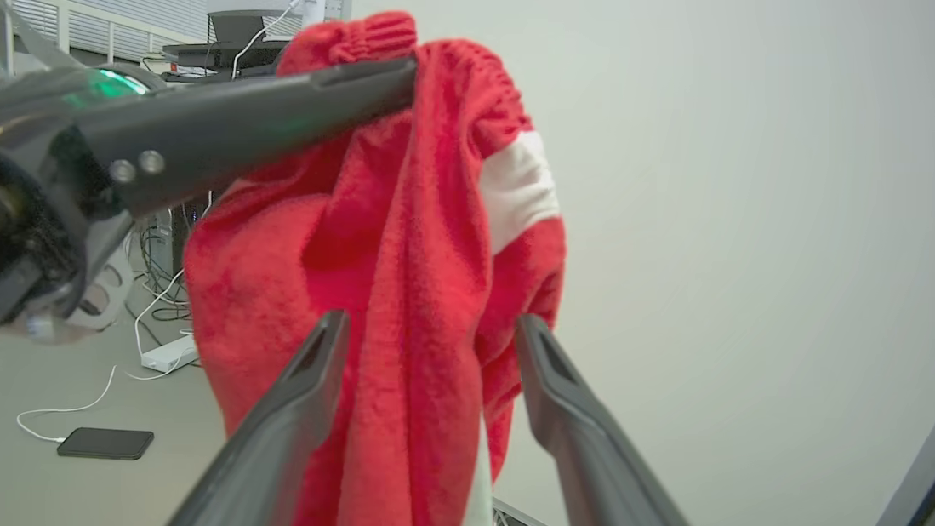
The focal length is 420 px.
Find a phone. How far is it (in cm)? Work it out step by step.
Pixel: (93, 441)
Opposite edges: (63, 441), (147, 446)
Size in pixels = √((147 - 63)² + (446 - 441)²) = 84 px
Actual size ≈ 17.0 cm
Distance from the camera = focal length × actual size / size in pixels = 420 × 17.0 / 84 = 85.0 cm
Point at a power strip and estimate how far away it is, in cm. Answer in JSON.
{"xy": [176, 354], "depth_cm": 118.9}
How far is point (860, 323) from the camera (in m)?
0.47
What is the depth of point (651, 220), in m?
0.57
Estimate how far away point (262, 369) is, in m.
0.11
